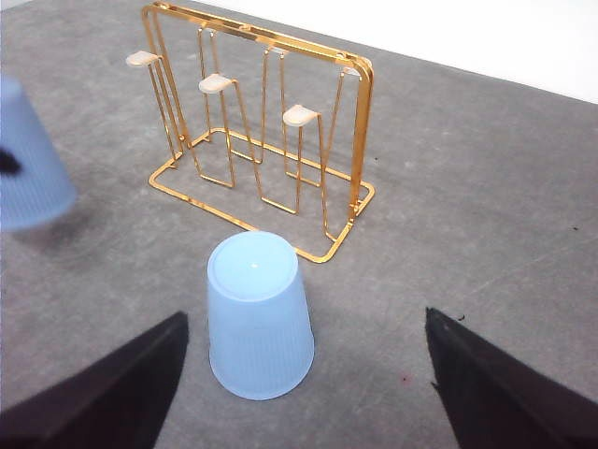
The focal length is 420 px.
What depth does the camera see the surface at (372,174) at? 489 millimeters
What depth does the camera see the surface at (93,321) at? 352 millimeters
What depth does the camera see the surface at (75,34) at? 731 millimeters
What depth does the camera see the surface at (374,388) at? 318 millimeters
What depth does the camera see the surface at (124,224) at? 429 millimeters
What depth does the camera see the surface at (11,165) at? 328 millimeters
